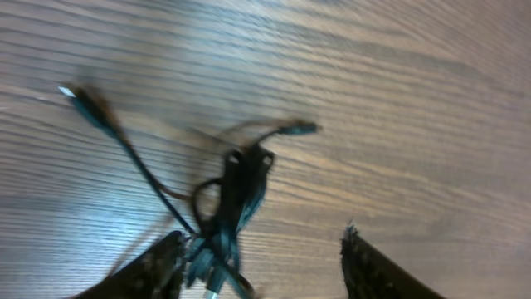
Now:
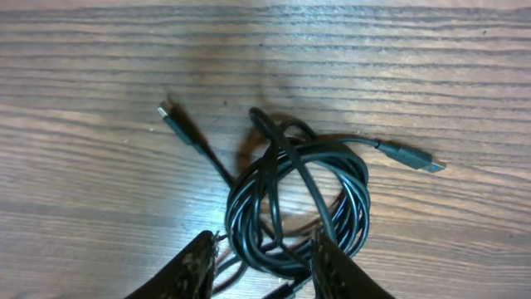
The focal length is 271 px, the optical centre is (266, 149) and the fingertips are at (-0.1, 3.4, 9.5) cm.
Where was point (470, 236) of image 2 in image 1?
[340, 219]
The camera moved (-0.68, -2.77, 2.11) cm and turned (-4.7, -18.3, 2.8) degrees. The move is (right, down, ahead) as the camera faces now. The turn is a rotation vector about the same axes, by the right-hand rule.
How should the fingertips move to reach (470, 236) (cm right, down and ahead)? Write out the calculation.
Same point in image 1: (340, 219)
Lens distortion: small
With the camera's turn undone = (340, 219) rotated by (4.7, 18.3, -2.8) degrees = (447, 198)
Parallax in y = 198 - 236 = -38 px
Pixels from centre = 198 - 149 = 49 px
Depth = (focal length × move down - pixels from centre × move ahead) / parallax = (271 × (-2.77) - 49 × 2.11) / (-38) = (-750.67 - 103.39) / (-38) = -854.06 / (-38) = 22.5 cm
Right of the camera ≈ 17.3 cm
Down from the camera ≈ 7.3 cm
Offset = (right, down, depth) - fingertips = (17.3, 7.3, 22.5) - (-0.1, 3.4, 9.5) = (17.4, 3.9, 13.0) cm
Between the fingers? no
